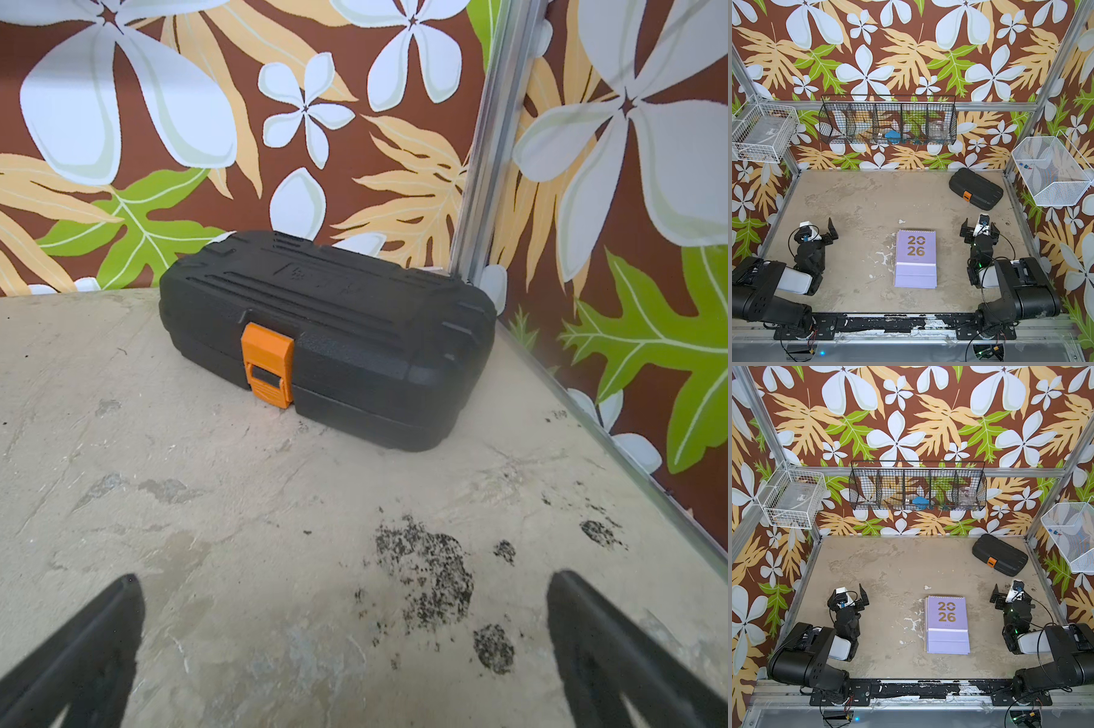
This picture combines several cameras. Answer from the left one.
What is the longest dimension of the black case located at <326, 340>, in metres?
0.237
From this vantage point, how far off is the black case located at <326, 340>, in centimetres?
25.3
